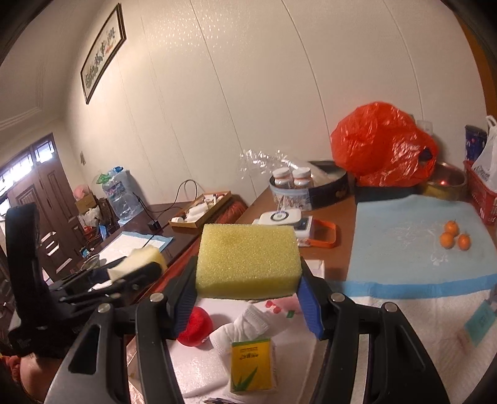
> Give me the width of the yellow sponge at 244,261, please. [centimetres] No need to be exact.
I'd say 6 centimetres.
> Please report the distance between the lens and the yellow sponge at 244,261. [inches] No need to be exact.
4 inches or so.
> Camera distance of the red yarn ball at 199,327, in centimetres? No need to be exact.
Its depth is about 24 centimetres.
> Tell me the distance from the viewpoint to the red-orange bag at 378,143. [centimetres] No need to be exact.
Around 37 centimetres.
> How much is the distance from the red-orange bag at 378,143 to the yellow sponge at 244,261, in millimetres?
About 462 millimetres apart.
